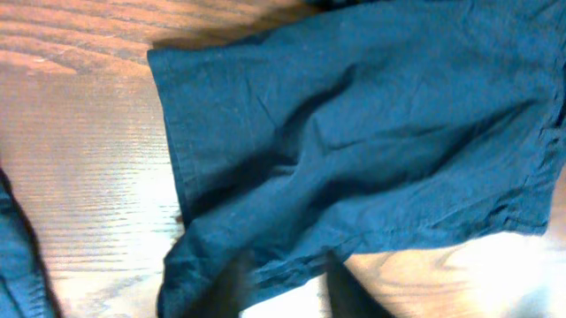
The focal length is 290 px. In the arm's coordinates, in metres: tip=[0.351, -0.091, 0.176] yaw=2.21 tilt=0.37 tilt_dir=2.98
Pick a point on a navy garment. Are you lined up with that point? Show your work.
Navy garment: at (366, 128)
Where the gripper would land: (233, 158)
Offset right in the picture ≈ 0.123 m
Offset up in the picture ≈ 0.027 m
Picture right, in the arm's axes = (cos(yaw), sin(yaw)) = (cos(2.21), sin(2.21)) = (-0.597, 0.803)
Picture up, in the arm's axes = (-sin(yaw), cos(yaw)) = (-0.803, -0.597)
Move = offset right × picture right + offset up × picture up = 0.123 × (-0.597, 0.803) + 0.027 × (-0.803, -0.597) = (-0.095, 0.083) m
Goal = tip + move = (0.351, -0.091) + (-0.095, 0.083) = (0.256, -0.008) m
Distance to move = √((-0.095)² + 0.083²) = 0.126 m
Lined up (within 0.02 m)? 0.126 ≥ 0.02, so no
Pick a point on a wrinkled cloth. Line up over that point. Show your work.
Wrinkled cloth: at (24, 299)
Where the gripper would land: (233, 158)
Offset right in the picture ≈ -0.175 m
Offset up in the picture ≈ -0.112 m
Picture right, in the arm's axes = (cos(yaw), sin(yaw)) = (cos(2.21), sin(2.21)) = (-0.597, 0.803)
Picture up, in the arm's axes = (-sin(yaw), cos(yaw)) = (-0.803, -0.597)
Move = offset right × picture right + offset up × picture up = -0.175 × (-0.597, 0.803) + (-0.112) × (-0.803, -0.597) = (0.194, -0.074) m
Goal = tip + move = (0.351, -0.091) + (0.194, -0.074) = (0.545, -0.165) m
Distance to move = √(0.194² + (-0.074)²) = 0.208 m
Lined up to begin with (within 0.02 m)? 0.208 ≥ 0.02, so no
